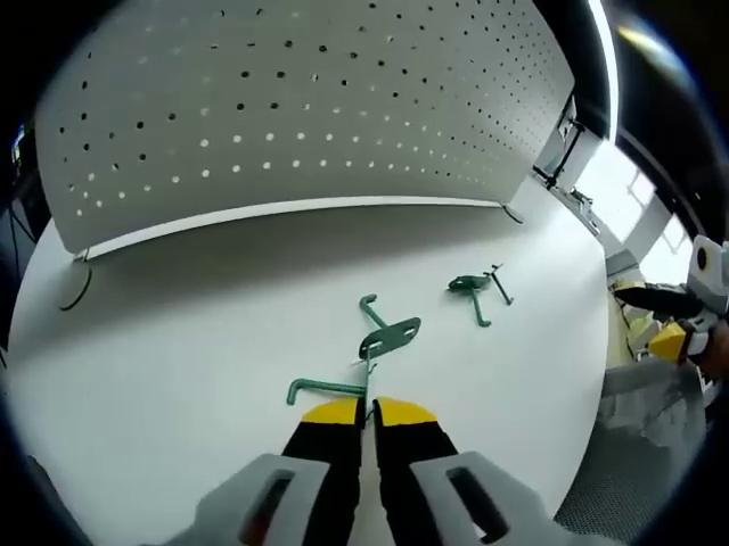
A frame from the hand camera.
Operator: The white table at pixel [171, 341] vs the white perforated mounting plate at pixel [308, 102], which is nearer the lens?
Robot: Going with the white table.
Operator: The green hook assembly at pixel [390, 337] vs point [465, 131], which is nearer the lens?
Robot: Going with the green hook assembly at pixel [390, 337].
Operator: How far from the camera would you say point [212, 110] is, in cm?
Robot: Point [212, 110] sits about 10.7 centimetres away.
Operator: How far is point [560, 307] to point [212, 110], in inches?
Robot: The distance is about 17.4 inches.
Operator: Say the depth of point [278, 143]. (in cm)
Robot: 15.8 centimetres from the camera.
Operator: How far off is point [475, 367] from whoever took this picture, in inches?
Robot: Somewhere near 6.3 inches.
